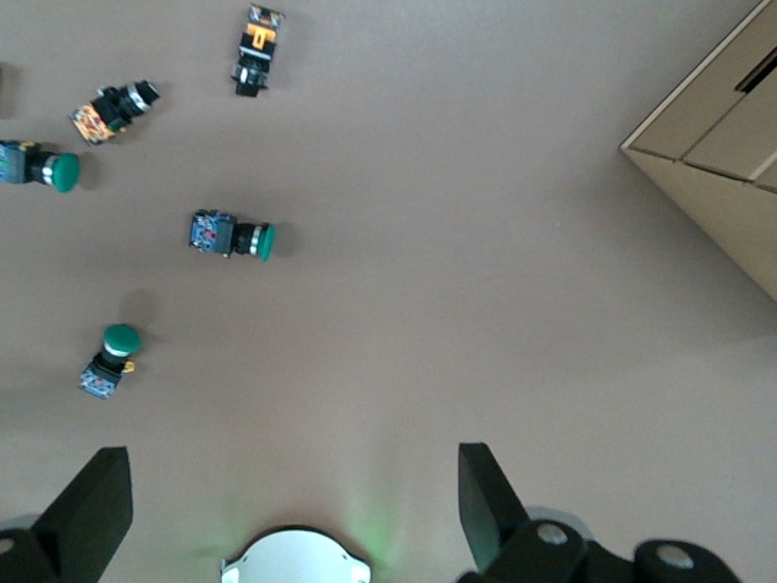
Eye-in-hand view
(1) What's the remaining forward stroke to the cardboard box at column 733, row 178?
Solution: approx. 23.8 centimetres
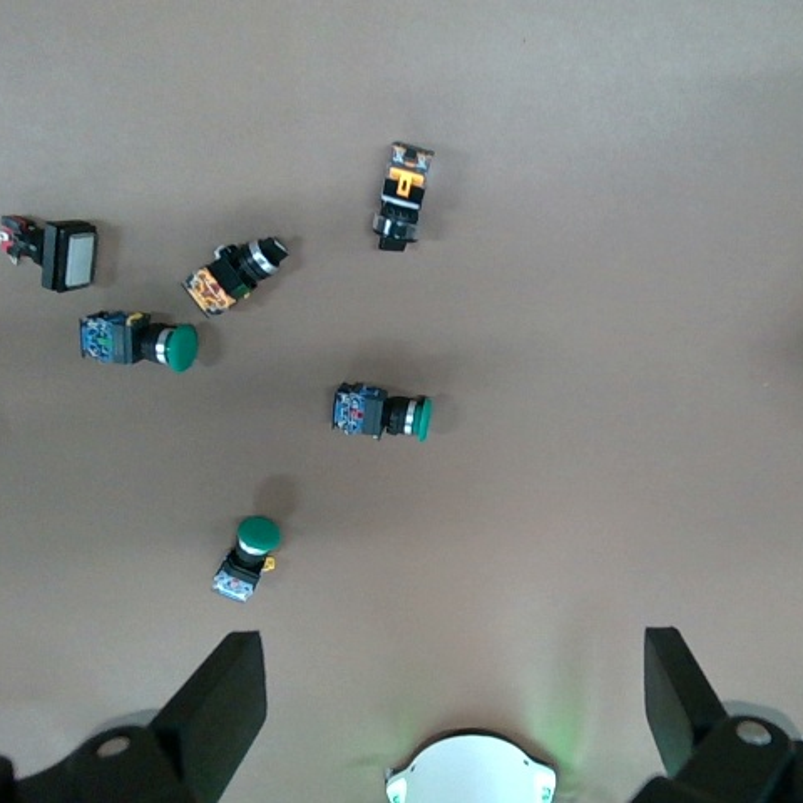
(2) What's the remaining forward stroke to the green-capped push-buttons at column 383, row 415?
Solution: approx. 37.4 centimetres
